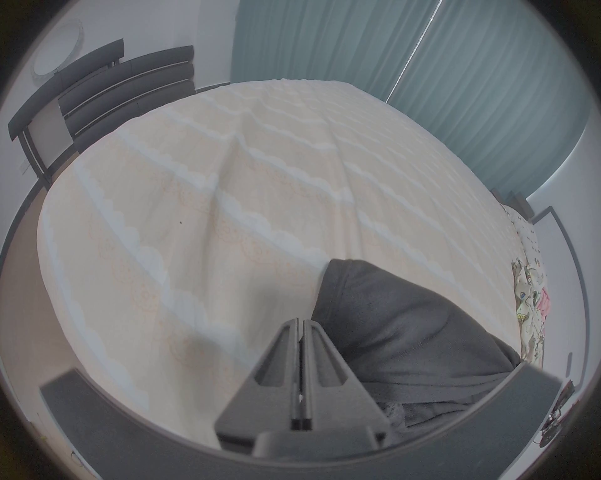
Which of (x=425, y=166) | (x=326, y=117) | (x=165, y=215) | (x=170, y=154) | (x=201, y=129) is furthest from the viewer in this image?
(x=425, y=166)

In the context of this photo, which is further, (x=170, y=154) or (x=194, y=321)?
(x=170, y=154)

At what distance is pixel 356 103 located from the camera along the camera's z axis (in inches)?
18.18

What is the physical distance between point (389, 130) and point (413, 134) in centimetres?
22.3

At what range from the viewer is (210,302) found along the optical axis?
0.287 ft

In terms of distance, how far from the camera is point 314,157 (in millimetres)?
190

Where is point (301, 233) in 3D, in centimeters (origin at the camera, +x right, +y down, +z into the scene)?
(0.2, -0.5, 13.0)

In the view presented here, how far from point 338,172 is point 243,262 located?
5.90 inches

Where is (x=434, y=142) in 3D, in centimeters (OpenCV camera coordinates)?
(69.4, -50.5, 60.2)

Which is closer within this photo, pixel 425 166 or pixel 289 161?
pixel 289 161

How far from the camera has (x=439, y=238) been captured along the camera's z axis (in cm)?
18.7

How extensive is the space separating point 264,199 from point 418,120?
164.5 cm

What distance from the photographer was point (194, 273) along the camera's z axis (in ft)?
0.298

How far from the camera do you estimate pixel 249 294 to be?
0.097m

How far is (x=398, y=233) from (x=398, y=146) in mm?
298

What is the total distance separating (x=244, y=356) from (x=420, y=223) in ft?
0.787

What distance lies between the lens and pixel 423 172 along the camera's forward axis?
0.951 feet

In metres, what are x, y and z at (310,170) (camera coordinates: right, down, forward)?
(0.012, -0.079, 0.174)

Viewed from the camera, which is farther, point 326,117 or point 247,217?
point 326,117

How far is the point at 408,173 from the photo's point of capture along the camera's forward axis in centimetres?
25.2

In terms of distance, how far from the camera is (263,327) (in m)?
0.090

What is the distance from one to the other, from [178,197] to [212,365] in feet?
0.418

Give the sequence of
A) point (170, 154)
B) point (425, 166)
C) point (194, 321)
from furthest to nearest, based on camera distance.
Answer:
point (425, 166), point (170, 154), point (194, 321)
